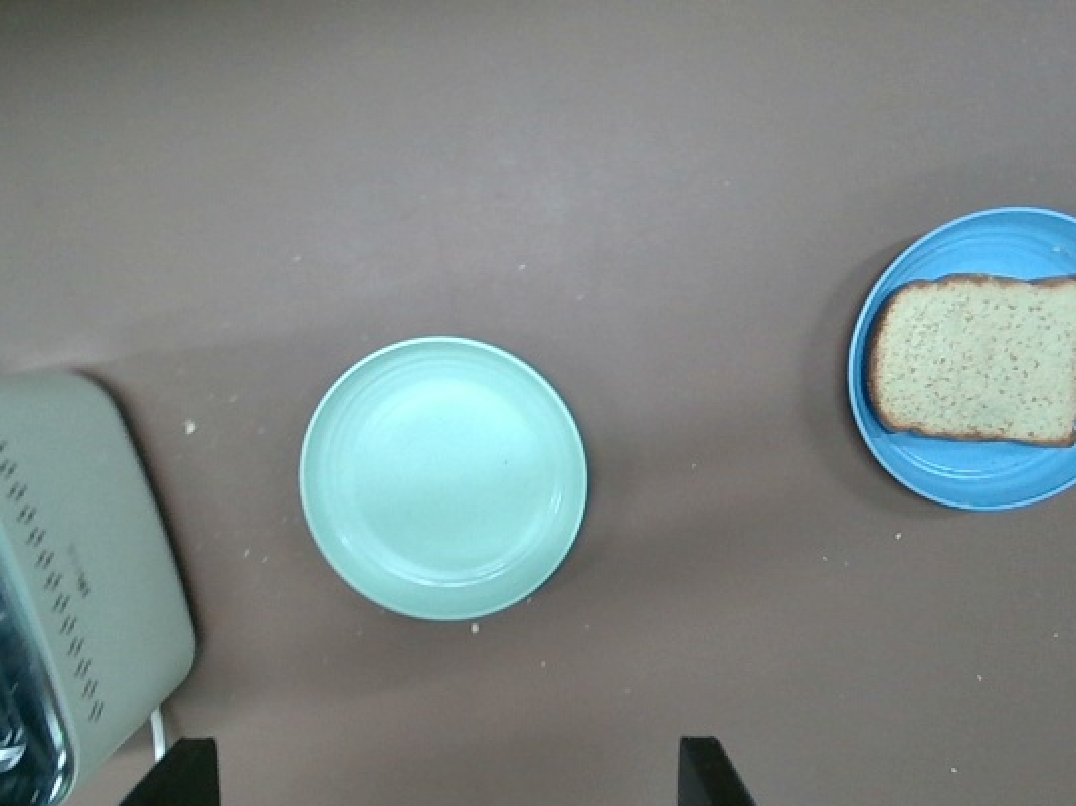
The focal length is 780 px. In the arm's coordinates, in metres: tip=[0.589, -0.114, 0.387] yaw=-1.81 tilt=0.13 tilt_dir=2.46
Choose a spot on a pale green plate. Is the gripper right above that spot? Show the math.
Pale green plate: at (443, 471)
Where the gripper would land: (516, 436)
Gap right in the picture ~ -0.052 m
Gap up in the picture ~ -0.026 m
Picture right, in the arm's axes = (cos(yaw), sin(yaw)) = (cos(-1.81), sin(-1.81)) = (-0.237, -0.972)
Picture up, in the arm's axes = (-sin(yaw), cos(yaw)) = (0.972, -0.237)
Move = gap right * picture right + gap up * picture up = -0.052 * (-0.237, -0.972) + (-0.026) * (0.972, -0.237) = (-0.013, 0.057) m
Target = tip + move = (0.589, -0.114) + (-0.013, 0.057) = (0.576, -0.057) m
Length of the move = sqrt((-0.013)**2 + 0.057**2) = 0.058 m
Lined up (within 0.02 m)? 0.058 >= 0.02, so no
